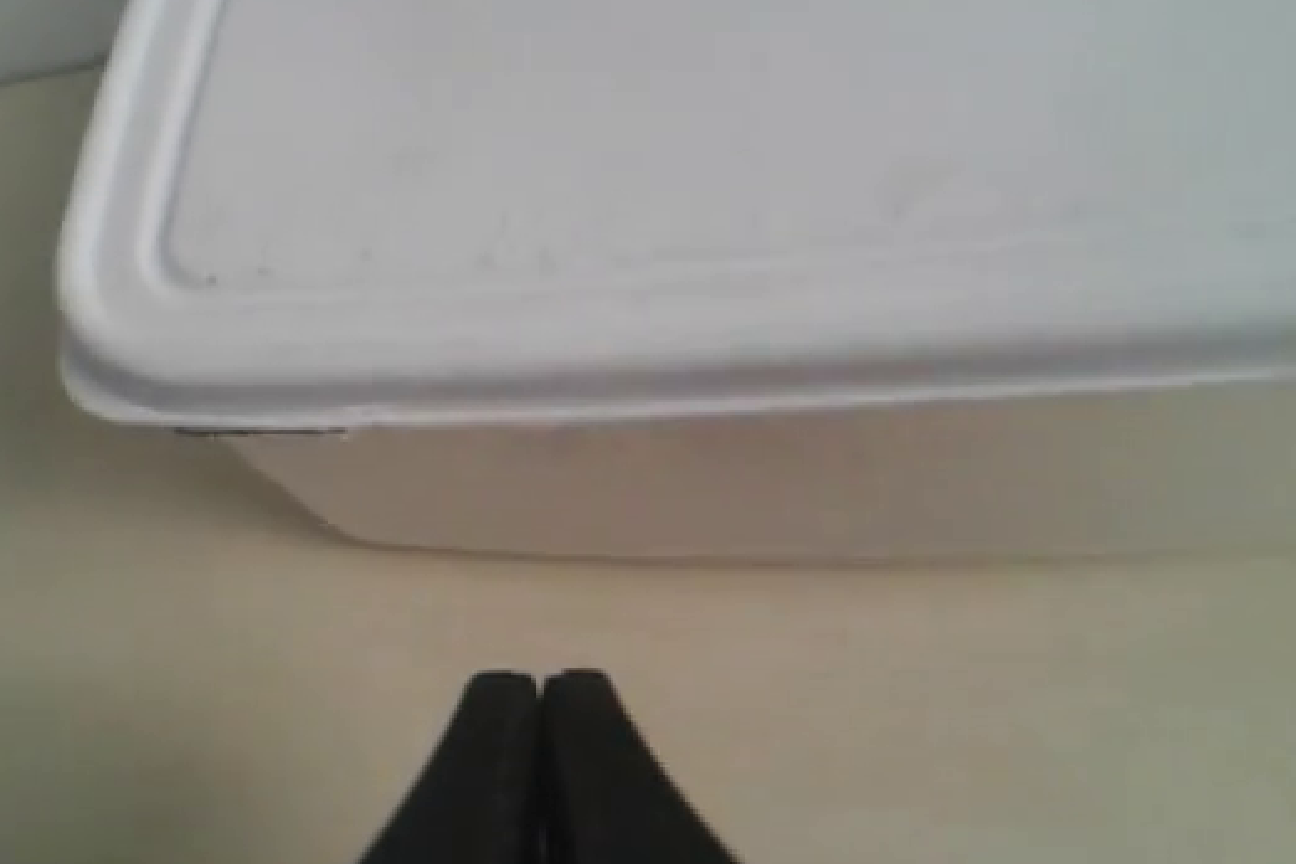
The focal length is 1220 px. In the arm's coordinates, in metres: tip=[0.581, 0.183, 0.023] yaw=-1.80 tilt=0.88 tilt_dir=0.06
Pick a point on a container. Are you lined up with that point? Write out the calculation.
Container: at (731, 172)
Spot straight below the gripper: (657, 847)
Gap right in the picture ~ 0.024 m
Gap up in the picture ~ 0.061 m
Picture right, in the arm's axes = (cos(yaw), sin(yaw)) = (cos(-1.80), sin(-1.80)) = (-0.227, -0.974)
Picture up, in the arm's axes = (-sin(yaw), cos(yaw)) = (0.974, -0.227)
Move = gap right * picture right + gap up * picture up = 0.024 * (-0.227, -0.974) + 0.061 * (0.974, -0.227) = (0.054, -0.037) m
Goal = tip + move = (0.581, 0.183) + (0.054, -0.037) = (0.635, 0.146) m
Length of the move = sqrt(0.054**2 + (-0.037)**2) = 0.065 m
Lined up (within 0.02 m)? 0.065 >= 0.02, so no
